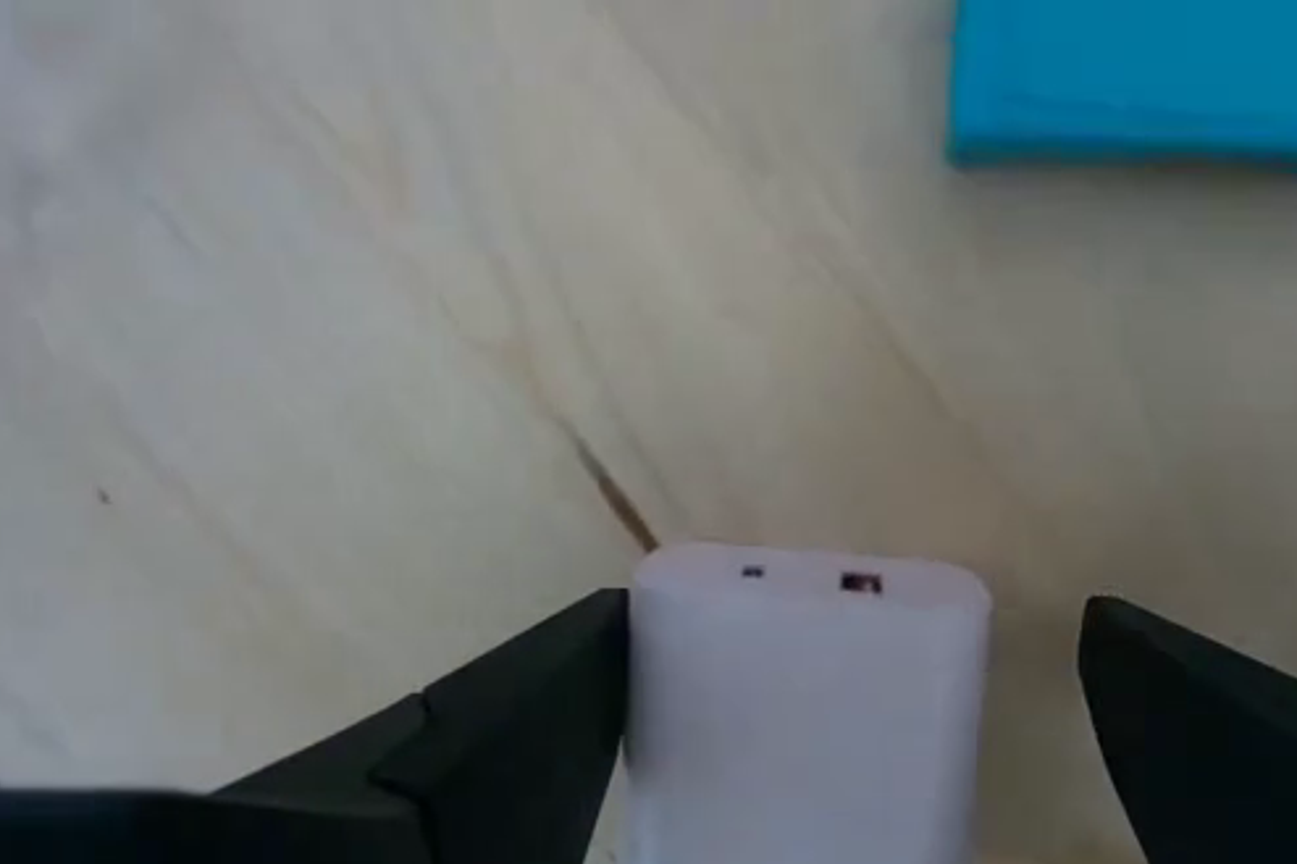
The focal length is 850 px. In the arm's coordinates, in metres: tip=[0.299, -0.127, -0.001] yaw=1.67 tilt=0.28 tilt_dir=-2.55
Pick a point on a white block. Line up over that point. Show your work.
White block: pixel (807, 723)
Going straight down, the gripper lands at: (853, 629)
Offset right in the picture ≈ -0.005 m
Offset up in the picture ≈ -0.007 m
Picture right, in the arm's axes = (cos(yaw), sin(yaw)) = (cos(1.67), sin(1.67)) = (-0.099, 0.995)
Picture up, in the arm's axes = (-sin(yaw), cos(yaw)) = (-0.995, -0.099)
Move = offset right × picture right + offset up × picture up = -0.005 × (-0.099, 0.995) + (-0.007) × (-0.995, -0.099) = (0.007, -0.004) m
Target = tip + move = (0.299, -0.127) + (0.007, -0.004) = (0.306, -0.131) m
Length of the move = √(0.007² + (-0.004)²) = 0.008 m
Lined up to begin with (within 0.02 m)? 0.008 < 0.02, so yes
